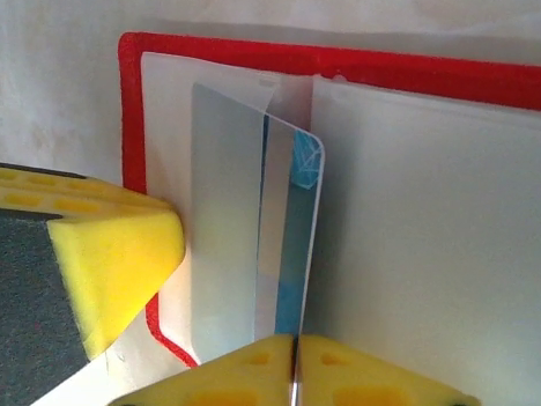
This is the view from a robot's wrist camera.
What depth would a depth sensor at the camera report for the spot at pixel (136,212)? Answer: The camera is 12.0 centimeters from the spot at pixel (136,212).
7 centimeters: is the spot at pixel (276,95) farther than that from the camera? True or false? Answer: true
Estimate the distance from the camera to the spot at pixel (435,236). Answer: Close to 7.9 centimeters.
Okay, the spot at pixel (81,157) versus the spot at pixel (302,266): which one's closer to the camera? Answer: It looks like the spot at pixel (302,266) is nearer.
How much distance separates the camera from the blue card located at (259,228)? Answer: Estimated at 10.6 centimeters.
In this picture, how far from the camera is the spot at pixel (49,194)? Answer: It's roughly 11.9 centimeters from the lens.
How far is the spot at pixel (210,316) from the blue card located at (259,228)? Answer: That's roughly 4.0 centimeters.
Camera distance of the spot at pixel (210,316)? Answer: 13.3 centimeters.
